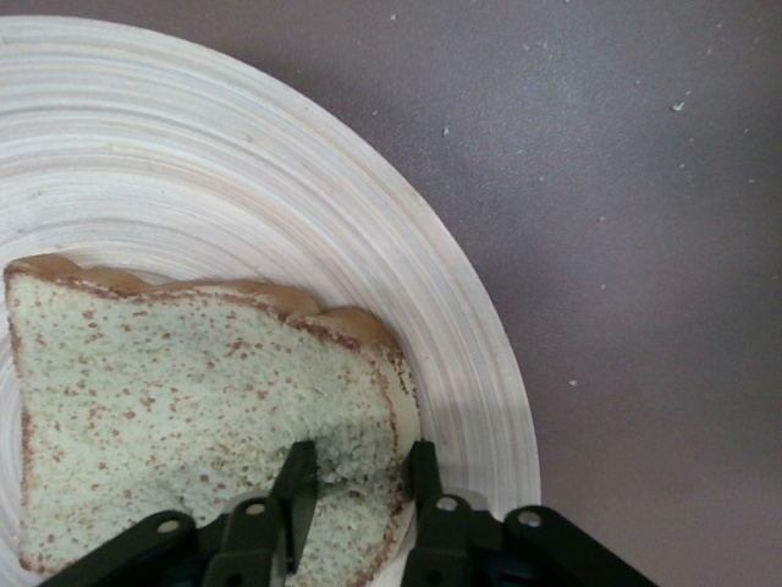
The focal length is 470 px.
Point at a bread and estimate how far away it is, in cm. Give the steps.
Position in the image: (169, 396)
Endpoints: (23, 413), (419, 434)
Span in the image = √((419 − 23)² + (434 − 413)²) = 397 px
True span ≈ 13.5 cm
Depth = focal length × true span / span in the image = 470 × 13.5 / 397 = 16.0 cm
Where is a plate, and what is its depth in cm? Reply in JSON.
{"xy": [159, 159], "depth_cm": 14.8}
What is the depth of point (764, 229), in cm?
17.2
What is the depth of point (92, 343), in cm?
15.4
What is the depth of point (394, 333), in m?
0.149
